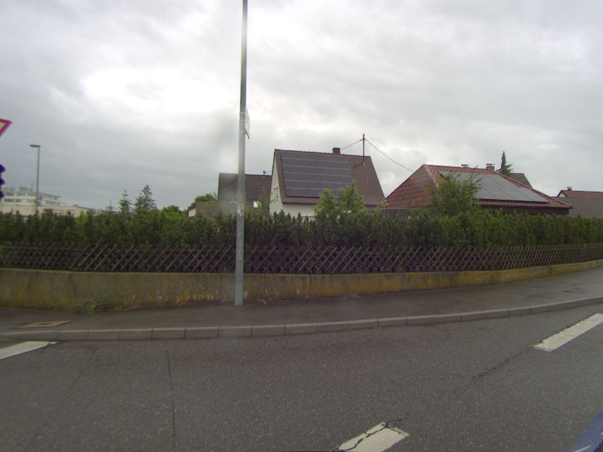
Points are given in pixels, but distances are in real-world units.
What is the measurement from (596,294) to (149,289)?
9271 millimetres

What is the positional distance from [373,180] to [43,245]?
92.7 feet

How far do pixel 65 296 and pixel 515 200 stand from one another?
19094 mm

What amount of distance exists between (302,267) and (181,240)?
2.69m

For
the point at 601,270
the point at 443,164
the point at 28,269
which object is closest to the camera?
the point at 28,269

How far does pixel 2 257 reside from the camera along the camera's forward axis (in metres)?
8.83

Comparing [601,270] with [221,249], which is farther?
[601,270]

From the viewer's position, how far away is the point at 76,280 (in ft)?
26.1

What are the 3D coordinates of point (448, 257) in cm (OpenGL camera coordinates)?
(365, -76, -917)

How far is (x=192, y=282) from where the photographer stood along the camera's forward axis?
7.86 metres

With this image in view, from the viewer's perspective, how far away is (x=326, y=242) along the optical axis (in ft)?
27.4

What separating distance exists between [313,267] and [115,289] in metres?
4.12

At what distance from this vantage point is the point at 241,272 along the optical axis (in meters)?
7.32

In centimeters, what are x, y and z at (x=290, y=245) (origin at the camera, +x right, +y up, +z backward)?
(-23, -40, -799)

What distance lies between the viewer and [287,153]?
33543 mm

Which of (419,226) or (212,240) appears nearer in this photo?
(212,240)

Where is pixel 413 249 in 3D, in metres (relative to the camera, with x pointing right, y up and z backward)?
(2.59, -0.52, -8.56)

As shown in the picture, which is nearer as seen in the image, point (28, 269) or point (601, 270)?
point (28, 269)

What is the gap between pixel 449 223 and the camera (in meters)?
8.93

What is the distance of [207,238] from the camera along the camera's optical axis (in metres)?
8.10

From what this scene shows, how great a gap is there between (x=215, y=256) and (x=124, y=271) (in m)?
1.94

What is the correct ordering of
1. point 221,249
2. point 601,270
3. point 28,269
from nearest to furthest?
point 221,249, point 28,269, point 601,270

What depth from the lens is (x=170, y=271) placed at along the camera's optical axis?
8007mm
